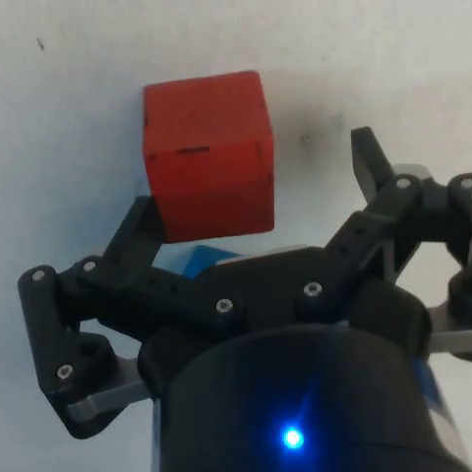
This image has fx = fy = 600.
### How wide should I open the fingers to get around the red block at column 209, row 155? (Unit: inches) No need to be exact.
Somewhere near 2 inches.

